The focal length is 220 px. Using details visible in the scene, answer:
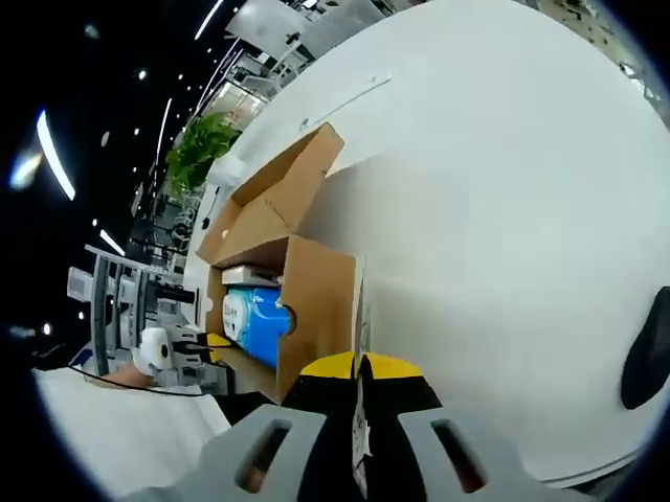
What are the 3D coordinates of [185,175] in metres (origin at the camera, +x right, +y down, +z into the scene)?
(-0.579, -0.281, 0.570)

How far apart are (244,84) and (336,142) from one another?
9.035ft

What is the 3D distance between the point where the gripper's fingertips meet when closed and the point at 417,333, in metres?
0.078

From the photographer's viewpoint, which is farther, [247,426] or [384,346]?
[384,346]

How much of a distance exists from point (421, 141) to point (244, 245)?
0.870ft

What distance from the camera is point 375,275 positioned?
9.24 inches

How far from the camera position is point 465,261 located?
6.88 inches

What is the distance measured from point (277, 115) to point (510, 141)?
32.11 inches

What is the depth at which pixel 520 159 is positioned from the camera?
0.152m

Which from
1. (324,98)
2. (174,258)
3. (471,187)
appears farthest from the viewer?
(174,258)

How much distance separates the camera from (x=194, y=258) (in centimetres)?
111.1

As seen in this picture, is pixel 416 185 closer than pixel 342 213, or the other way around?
pixel 416 185

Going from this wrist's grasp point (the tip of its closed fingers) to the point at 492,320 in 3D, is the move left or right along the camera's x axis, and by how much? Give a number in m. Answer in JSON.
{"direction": "right", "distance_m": 0.102}

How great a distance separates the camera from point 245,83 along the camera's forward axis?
1780mm

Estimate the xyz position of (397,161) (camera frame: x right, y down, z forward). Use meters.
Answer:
(0.056, -0.117, 0.253)

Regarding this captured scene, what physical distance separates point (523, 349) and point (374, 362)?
0.422ft

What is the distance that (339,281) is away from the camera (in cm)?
22.8

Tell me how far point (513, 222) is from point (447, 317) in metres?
0.102

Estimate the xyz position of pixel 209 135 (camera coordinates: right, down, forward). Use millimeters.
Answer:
(-515, -437, 589)

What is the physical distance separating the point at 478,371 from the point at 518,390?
0.042 metres

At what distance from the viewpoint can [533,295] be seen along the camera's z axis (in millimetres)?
128

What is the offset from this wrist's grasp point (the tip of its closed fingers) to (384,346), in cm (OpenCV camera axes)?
(2.1, 3.5, 7.7)

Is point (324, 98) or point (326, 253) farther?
point (324, 98)

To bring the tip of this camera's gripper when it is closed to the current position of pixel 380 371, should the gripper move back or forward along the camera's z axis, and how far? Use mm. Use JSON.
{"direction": "back", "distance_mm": 42}

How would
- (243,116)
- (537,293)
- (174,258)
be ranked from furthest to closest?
1. (243,116)
2. (174,258)
3. (537,293)

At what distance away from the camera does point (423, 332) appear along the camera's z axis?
184 mm

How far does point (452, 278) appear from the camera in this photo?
17.9 cm
